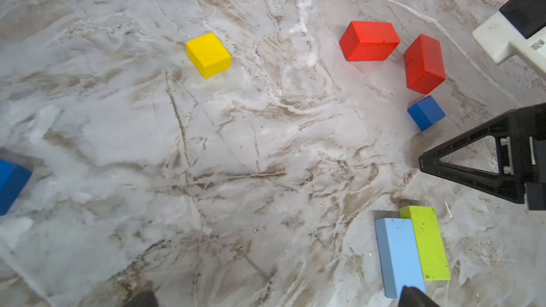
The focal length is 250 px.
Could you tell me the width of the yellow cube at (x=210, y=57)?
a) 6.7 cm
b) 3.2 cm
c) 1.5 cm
b
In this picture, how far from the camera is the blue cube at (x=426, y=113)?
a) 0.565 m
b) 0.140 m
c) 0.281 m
c
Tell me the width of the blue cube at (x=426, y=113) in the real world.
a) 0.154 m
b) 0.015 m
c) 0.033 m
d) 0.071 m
c
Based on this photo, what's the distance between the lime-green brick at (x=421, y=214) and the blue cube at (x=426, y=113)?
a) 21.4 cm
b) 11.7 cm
b
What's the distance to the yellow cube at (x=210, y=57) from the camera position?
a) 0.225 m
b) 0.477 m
a
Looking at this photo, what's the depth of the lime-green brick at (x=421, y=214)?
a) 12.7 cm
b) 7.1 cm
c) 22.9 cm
c
